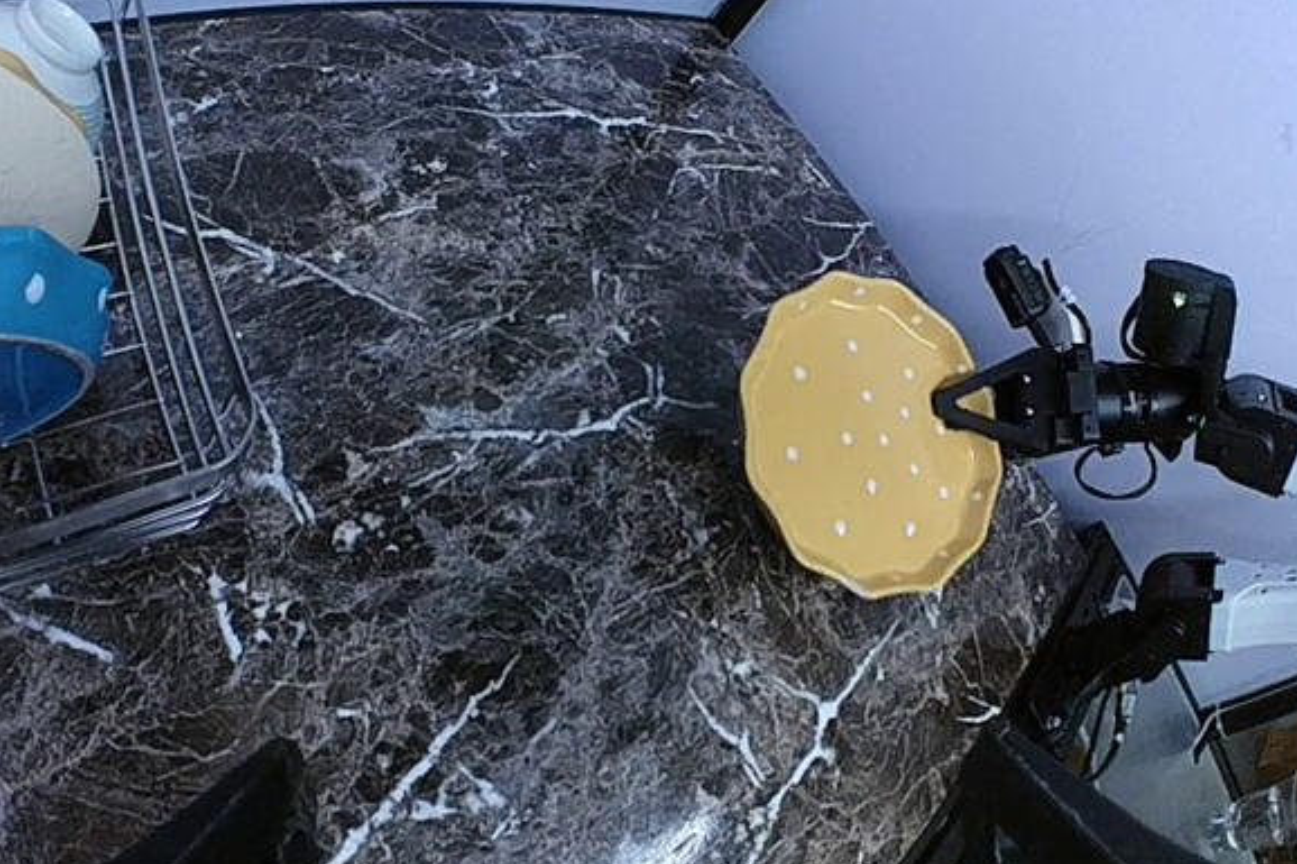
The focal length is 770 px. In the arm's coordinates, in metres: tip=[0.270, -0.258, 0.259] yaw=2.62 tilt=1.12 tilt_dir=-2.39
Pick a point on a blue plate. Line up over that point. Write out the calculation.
Blue plate: at (16, 308)
Where the gripper would land: (328, 813)
Offset right in the picture ~ -0.131 m
Offset up in the picture ~ 0.094 m
Picture right, in the arm's axes = (cos(yaw), sin(yaw)) = (cos(2.62), sin(2.62)) = (-0.867, 0.498)
Picture up, in the arm's axes = (-sin(yaw), cos(yaw)) = (-0.498, -0.867)
Move = offset right * picture right + offset up * picture up = -0.131 * (-0.867, 0.498) + 0.094 * (-0.498, -0.867) = (0.067, -0.147) m
New position = tip + move = (0.270, -0.258) + (0.067, -0.147) = (0.337, -0.405) m
Distance to move = sqrt(0.067**2 + (-0.147)**2) = 0.162 m
Already lined up (within 0.02 m)? 0.162 >= 0.02, so no
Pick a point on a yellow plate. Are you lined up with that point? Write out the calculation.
Yellow plate: at (878, 497)
Where the gripper would land: (328, 813)
Offset right in the picture ~ 0.271 m
Offset up in the picture ~ 0.183 m
Picture right, in the arm's axes = (cos(yaw), sin(yaw)) = (cos(2.62), sin(2.62)) = (-0.867, 0.498)
Picture up, in the arm's axes = (-sin(yaw), cos(yaw)) = (-0.498, -0.867)
Move = offset right * picture right + offset up * picture up = 0.271 * (-0.867, 0.498) + 0.183 * (-0.498, -0.867) = (-0.326, -0.024) m
New position = tip + move = (0.270, -0.258) + (-0.326, -0.024) = (-0.056, -0.282) m
Distance to move = sqrt((-0.326)**2 + (-0.024)**2) = 0.327 m
Lined up (within 0.02 m)? 0.327 >= 0.02, so no
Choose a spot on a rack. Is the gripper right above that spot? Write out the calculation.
Rack: at (135, 463)
Where the gripper would land: (328, 813)
Offset right in the picture ~ -0.112 m
Offset up in the picture ~ 0.133 m
Picture right, in the arm's axes = (cos(yaw), sin(yaw)) = (cos(2.62), sin(2.62)) = (-0.867, 0.498)
Picture up, in the arm's axes = (-sin(yaw), cos(yaw)) = (-0.498, -0.867)
Move = offset right * picture right + offset up * picture up = -0.112 * (-0.867, 0.498) + 0.133 * (-0.498, -0.867) = (0.031, -0.171) m
New position = tip + move = (0.270, -0.258) + (0.031, -0.171) = (0.301, -0.429) m
Distance to move = sqrt(0.031**2 + (-0.171)**2) = 0.174 m
Lined up (within 0.02 m)? 0.174 >= 0.02, so no
